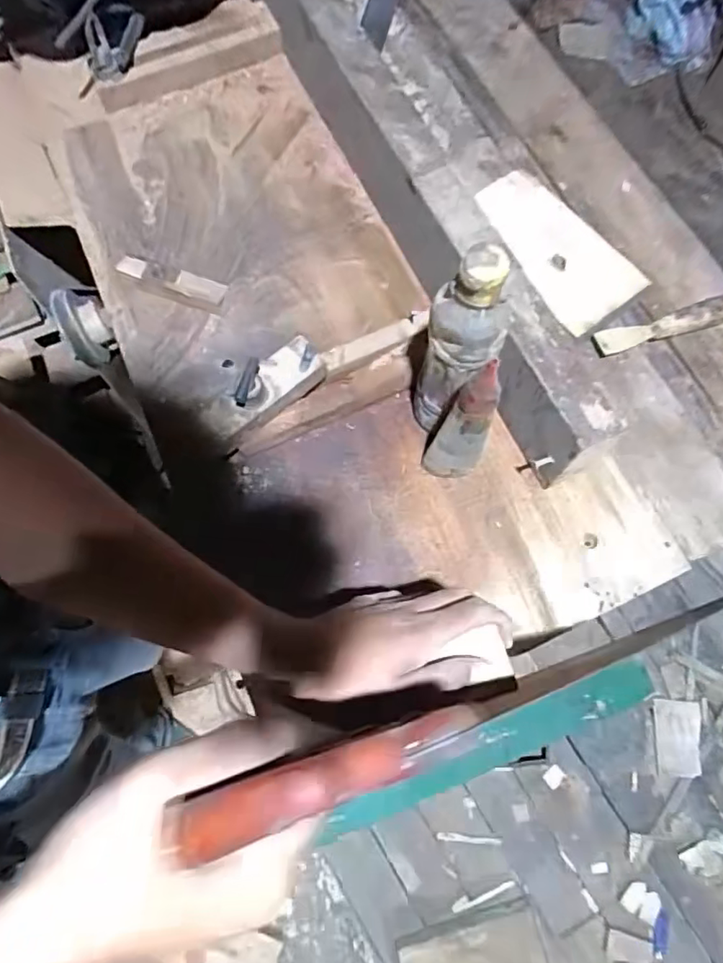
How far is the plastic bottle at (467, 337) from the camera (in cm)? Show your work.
Opposite edges: (471, 247), (435, 425)
True size: about 14.3 cm
Size in the image = sqrt((471 - 435)^2 + (425 - 247)^2) = 182 px
Focal length: about 570 px
Depth = focal length * true size / size in the image = 570 * 14.3 / 182 = 44.8 cm
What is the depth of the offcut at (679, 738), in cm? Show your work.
Opposite edges: (677, 700), (676, 778)
True size: about 17.9 cm
Size in the image = sqrt((677 - 676)^2 + (778 - 700)^2) = 78 px
Depth = focal length * true size / size in the image = 570 * 17.9 / 78 = 130.8 cm
